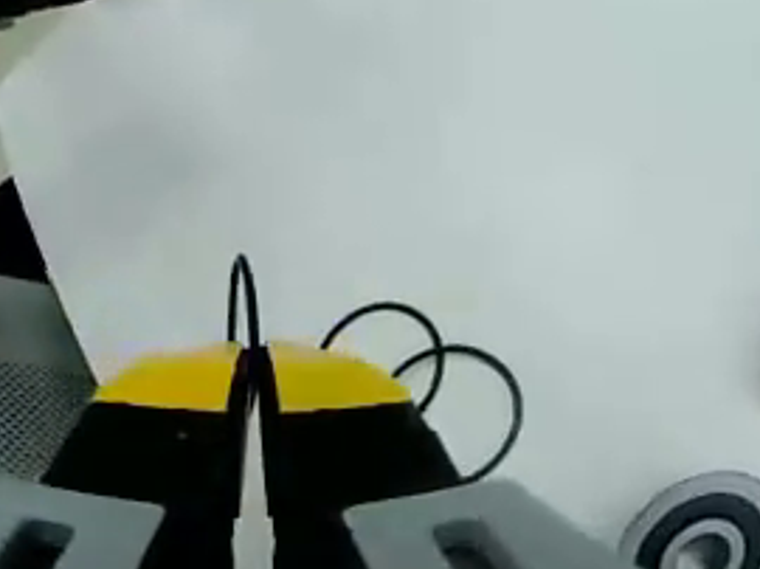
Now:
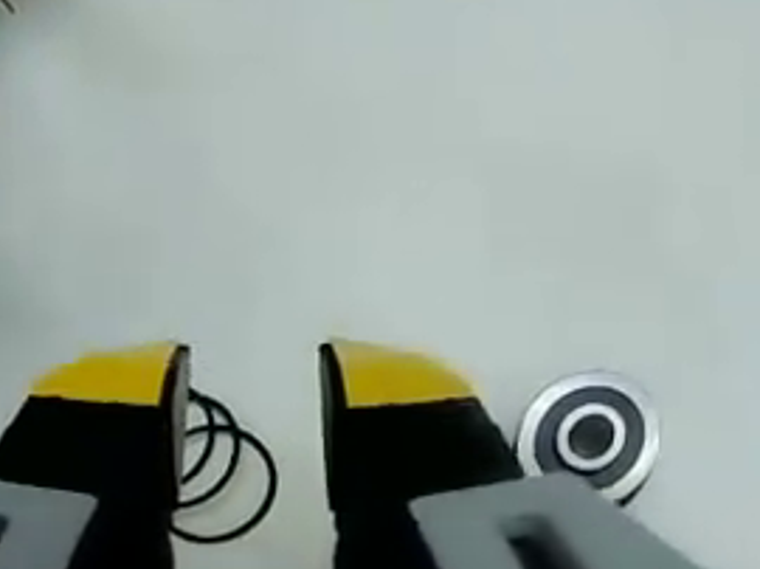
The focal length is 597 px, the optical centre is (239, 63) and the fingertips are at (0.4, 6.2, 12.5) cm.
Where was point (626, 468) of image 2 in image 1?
out of view
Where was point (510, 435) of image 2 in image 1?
out of view
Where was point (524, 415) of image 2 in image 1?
out of view
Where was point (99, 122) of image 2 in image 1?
[249, 20]
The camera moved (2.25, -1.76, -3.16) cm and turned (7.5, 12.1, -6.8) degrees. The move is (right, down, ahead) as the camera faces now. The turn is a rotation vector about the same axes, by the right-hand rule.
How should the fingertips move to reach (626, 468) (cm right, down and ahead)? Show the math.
Same point in image 1: out of view, so can't triangulate
Estimated depth ≈ 10.1 cm
Right of the camera ≈ 9.8 cm
Down from the camera ≈ 10.3 cm
Offset = (right, down, depth) - fingertips = (9.8, 10.3, 10.1) - (0.4, 6.2, 12.5) = (9.4, 4.1, -2.4) cm
If I closed now, would that point be between the fingertips? no
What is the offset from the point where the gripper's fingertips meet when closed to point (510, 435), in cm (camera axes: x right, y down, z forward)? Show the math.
Same point in image 1: out of view, so can't triangulate
Estimated depth ≈ 13.9 cm
Right of the camera ≈ 8.1 cm
Down from the camera ≈ 11.1 cm
Offset = (right, down, depth) - fingertips = (8.1, 11.1, 13.9) - (0.4, 6.2, 12.5) = (7.7, 4.9, 1.4) cm
If I closed now, would that point be between the fingertips? no
